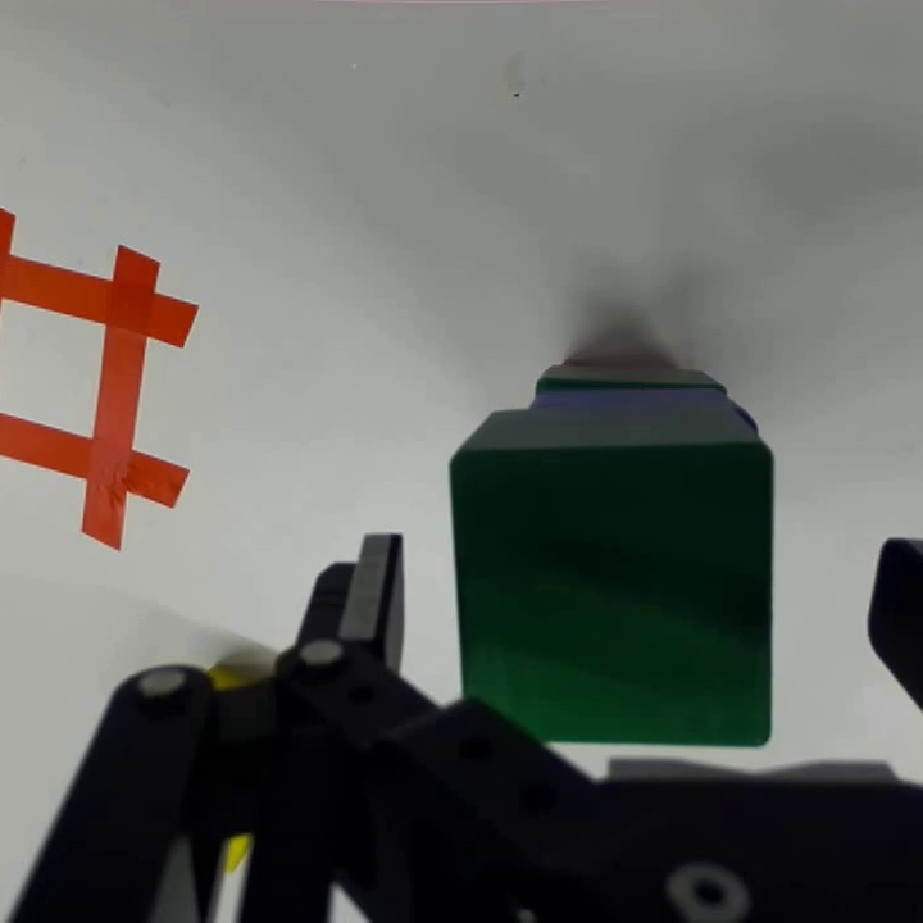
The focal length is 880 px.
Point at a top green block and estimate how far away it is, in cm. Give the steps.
Location: (614, 591)
Endpoints: (457, 571), (769, 571)
Size in the image = 769 − 457 = 312 px
True size ≈ 4.8 cm
Depth = focal length × true size ÷ size in the image = 880 × 4.8 ÷ 312 = 13.5 cm
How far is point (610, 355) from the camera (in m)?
0.33
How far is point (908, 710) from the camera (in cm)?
33.8
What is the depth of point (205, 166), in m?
0.34
